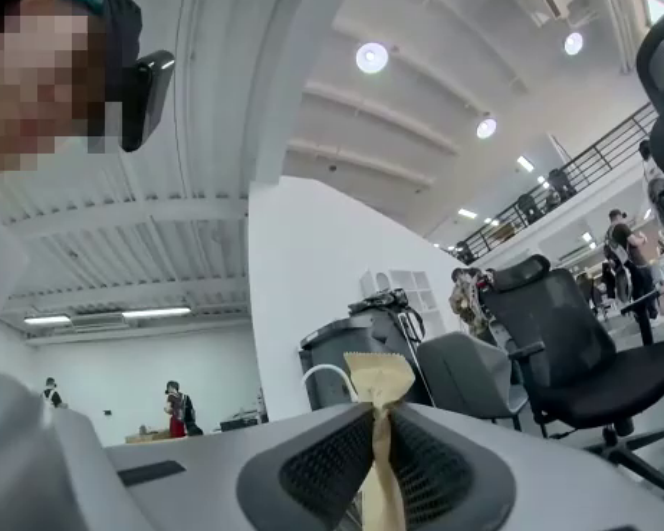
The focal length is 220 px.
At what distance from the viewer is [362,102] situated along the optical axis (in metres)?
4.264

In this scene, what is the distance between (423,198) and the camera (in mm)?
6269

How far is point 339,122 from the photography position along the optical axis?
181.27 inches

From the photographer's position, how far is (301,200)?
283.8cm

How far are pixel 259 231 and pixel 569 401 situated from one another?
1.810 metres

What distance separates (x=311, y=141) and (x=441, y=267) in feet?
13.309

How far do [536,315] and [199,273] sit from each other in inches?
151.52

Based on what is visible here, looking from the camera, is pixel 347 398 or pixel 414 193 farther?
pixel 414 193

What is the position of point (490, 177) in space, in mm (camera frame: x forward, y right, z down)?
(4479, 3886, -2427)

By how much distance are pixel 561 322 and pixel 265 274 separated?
5.571 feet

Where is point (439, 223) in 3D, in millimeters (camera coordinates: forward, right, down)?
(6112, 3212, -1385)

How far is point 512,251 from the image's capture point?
12.867 ft

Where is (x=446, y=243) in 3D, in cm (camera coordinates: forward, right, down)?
(616.9, 351.3, -77.9)

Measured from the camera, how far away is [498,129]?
3984mm

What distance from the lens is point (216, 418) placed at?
10.092ft

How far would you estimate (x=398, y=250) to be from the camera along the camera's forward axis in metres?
3.044

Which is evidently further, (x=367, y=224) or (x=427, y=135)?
(x=427, y=135)

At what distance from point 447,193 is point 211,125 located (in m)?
6.056

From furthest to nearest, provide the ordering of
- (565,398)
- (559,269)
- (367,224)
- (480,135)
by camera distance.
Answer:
1. (480,135)
2. (367,224)
3. (559,269)
4. (565,398)

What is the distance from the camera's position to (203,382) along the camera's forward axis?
3.393 metres

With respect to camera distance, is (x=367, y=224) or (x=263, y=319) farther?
(x=367, y=224)

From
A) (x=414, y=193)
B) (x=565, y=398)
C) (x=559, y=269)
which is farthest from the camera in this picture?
(x=414, y=193)

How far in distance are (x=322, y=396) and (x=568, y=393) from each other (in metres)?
1.129
